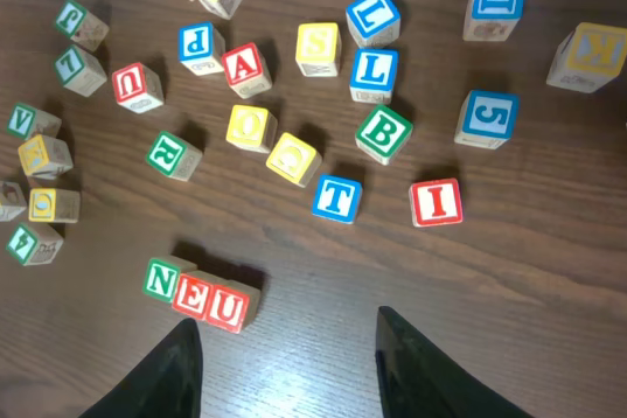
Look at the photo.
**Question:** Would a rightward sideways sweep of the gripper, in the camera's view, be the direction that could clip the red-faced cube at x=434, y=195?
**Answer:** yes

**Question:** Treated as a south-up map, would the green-faced cube at x=385, y=131 lie to the north of the red-faced cube at x=434, y=195?
**Answer:** no

